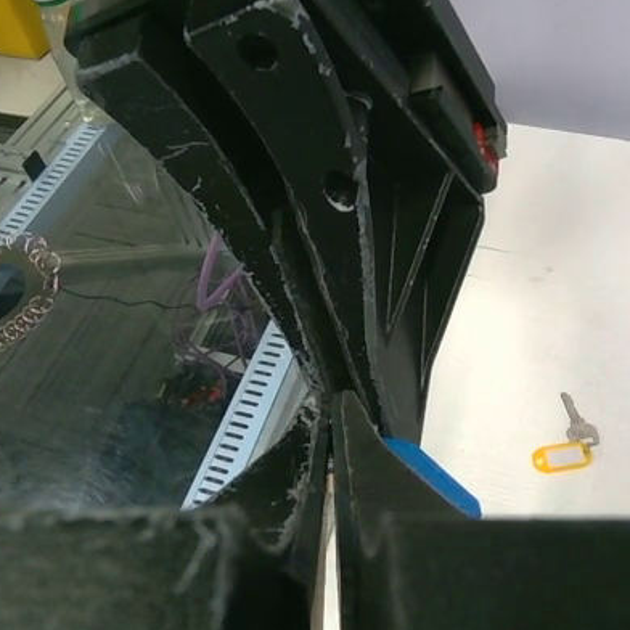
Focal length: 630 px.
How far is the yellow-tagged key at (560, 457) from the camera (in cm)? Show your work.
Actual span ≈ 4.9 cm
Endpoints: (532, 462), (591, 453)
Span in pixels = √((591 - 532)² + (462 - 453)²) = 60 px
Depth = focal length × actual span / span in pixels = 630 × 4.9 / 60 = 51.5 cm
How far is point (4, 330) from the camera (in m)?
0.645
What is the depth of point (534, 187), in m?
0.696
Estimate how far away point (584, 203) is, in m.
0.675
